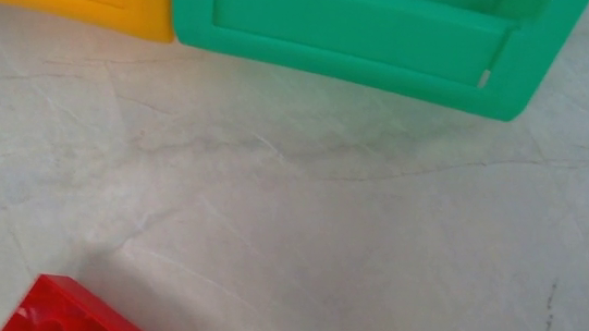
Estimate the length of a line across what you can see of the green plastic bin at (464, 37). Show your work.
Real size ≈ 11.8 cm
Opposite edges: (184, 43), (563, 43)
Size in pixels = 563 − 184 = 379 px
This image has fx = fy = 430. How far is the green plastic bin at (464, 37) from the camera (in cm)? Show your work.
Distance from the camera = focal length × real size ÷ size in pixels = 430 × 11.8 ÷ 379 = 13.4 cm
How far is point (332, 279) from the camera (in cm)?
16.2
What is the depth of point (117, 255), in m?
0.17
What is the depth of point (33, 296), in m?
0.15
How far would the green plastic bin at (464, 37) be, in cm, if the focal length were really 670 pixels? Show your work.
Distance from the camera = focal length × real size ÷ size in pixels = 670 × 11.8 ÷ 379 = 20.9 cm
